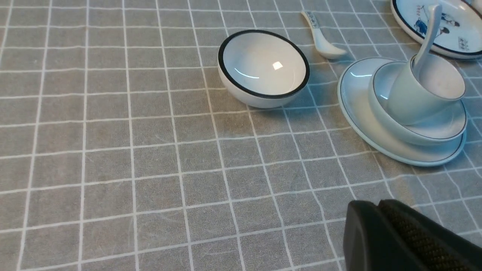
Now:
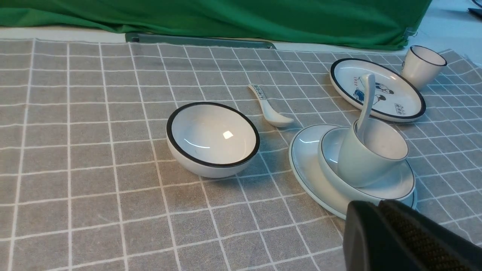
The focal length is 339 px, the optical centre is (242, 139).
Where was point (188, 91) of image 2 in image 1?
[239, 17]
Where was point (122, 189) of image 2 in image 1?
[176, 114]
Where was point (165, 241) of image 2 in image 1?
[215, 163]
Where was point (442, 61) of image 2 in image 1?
out of view
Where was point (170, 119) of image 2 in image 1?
[222, 47]
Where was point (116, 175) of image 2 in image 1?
[171, 100]
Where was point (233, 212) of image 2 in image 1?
[277, 141]
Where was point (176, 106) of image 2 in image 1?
[226, 33]
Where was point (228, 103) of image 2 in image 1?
[279, 31]
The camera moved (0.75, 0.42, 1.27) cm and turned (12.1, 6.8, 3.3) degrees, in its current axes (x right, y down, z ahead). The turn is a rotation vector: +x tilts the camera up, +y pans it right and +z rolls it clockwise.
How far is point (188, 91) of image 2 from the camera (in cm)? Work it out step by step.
In image 1: (239, 17)
Lens distortion: small
With the camera's turn undone = (239, 17) rotated by (-12.1, -6.8, -3.3) degrees = (195, 94)
Disparity in x = 195 - 188 = 7 px, too small to triangulate
Depth ~ 54.3 cm
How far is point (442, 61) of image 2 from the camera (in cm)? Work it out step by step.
In image 1: out of view, so can't triangulate
Depth ~ 70.3 cm
